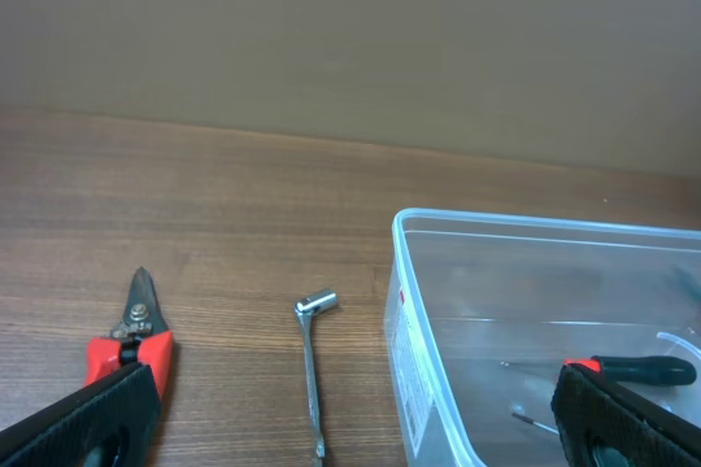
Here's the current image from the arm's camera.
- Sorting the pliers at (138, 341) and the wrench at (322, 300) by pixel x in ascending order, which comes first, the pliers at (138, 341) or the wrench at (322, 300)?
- the pliers
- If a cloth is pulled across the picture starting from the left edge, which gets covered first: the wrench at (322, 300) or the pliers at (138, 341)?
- the pliers
